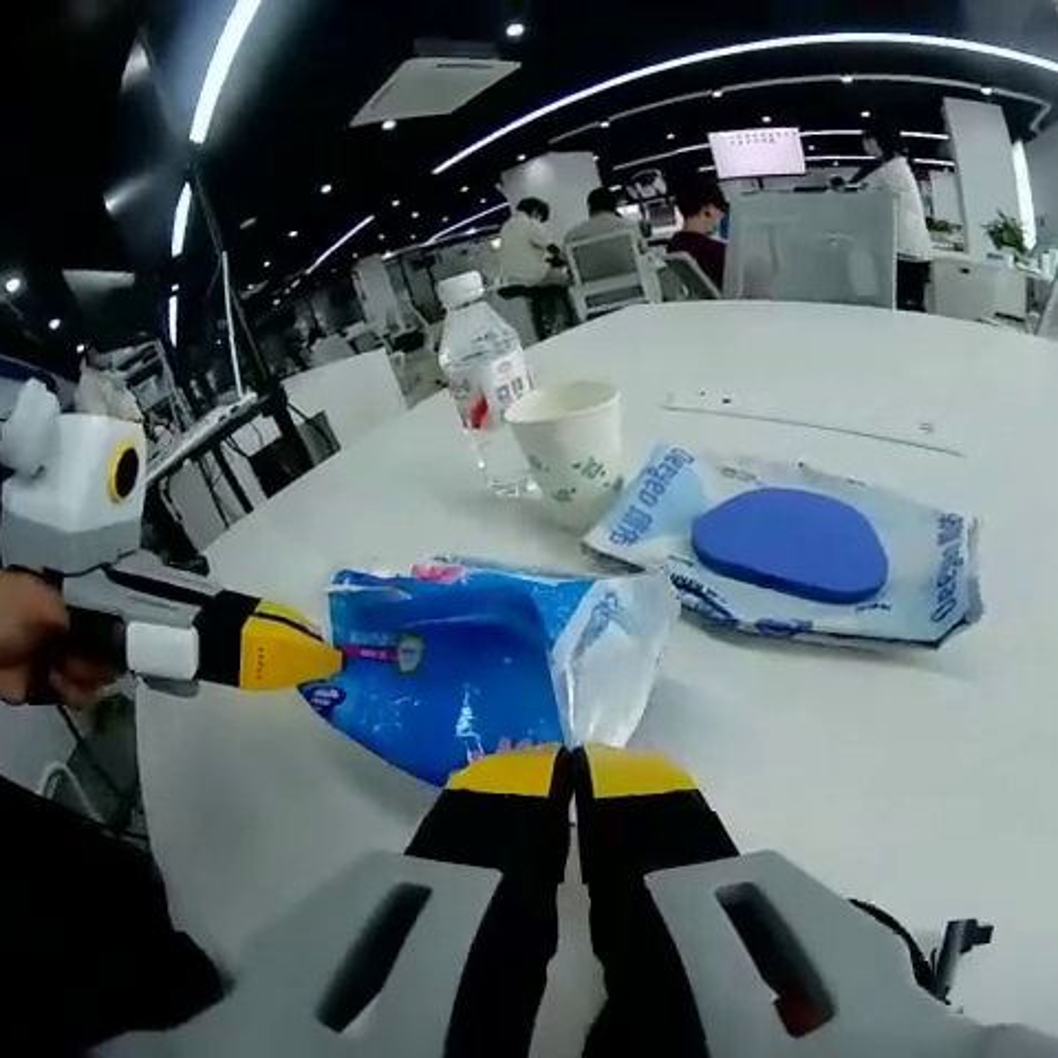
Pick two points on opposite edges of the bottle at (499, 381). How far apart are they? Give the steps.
Actual size ≈ 5.8 cm
Edge pixels: (455, 396), (528, 372)
Size in the image = √((528 − 455)² + (396 − 372)²) = 77 px
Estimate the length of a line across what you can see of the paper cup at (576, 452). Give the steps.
Actual size ≈ 6.0 cm
Edge pixels: (534, 472), (620, 432)
Size in the image = √((620 − 534)² + (472 − 432)²) = 95 px
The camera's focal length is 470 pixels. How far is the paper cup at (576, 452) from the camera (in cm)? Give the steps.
Depth = focal length × actual size / size in the image = 470 × 6.0 / 95 = 29.7 cm
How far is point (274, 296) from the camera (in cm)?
417.8
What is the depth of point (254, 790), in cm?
19.3
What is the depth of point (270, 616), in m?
0.171
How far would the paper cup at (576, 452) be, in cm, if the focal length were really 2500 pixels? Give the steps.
Depth = focal length × actual size / size in the image = 2500 × 6.0 / 95 = 157.9 cm
